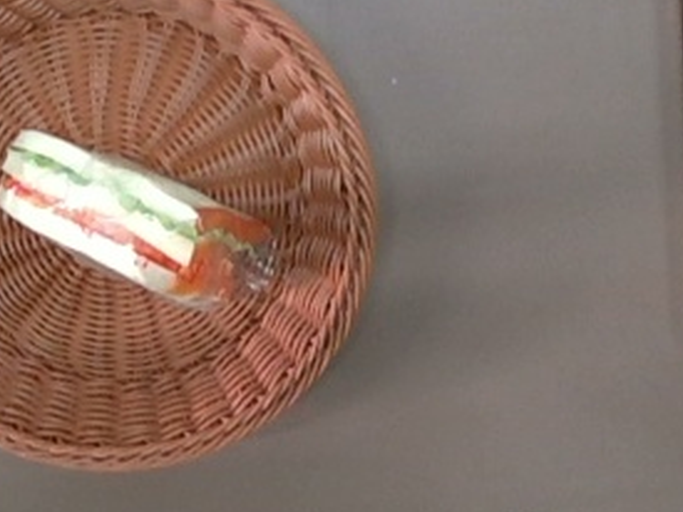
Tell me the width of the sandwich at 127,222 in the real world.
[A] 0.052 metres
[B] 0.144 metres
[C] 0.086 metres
[A] 0.052 metres

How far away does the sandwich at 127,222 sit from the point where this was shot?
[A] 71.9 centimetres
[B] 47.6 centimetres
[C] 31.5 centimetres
[B] 47.6 centimetres

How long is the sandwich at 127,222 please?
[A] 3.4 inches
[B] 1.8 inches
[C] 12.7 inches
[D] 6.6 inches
[D] 6.6 inches

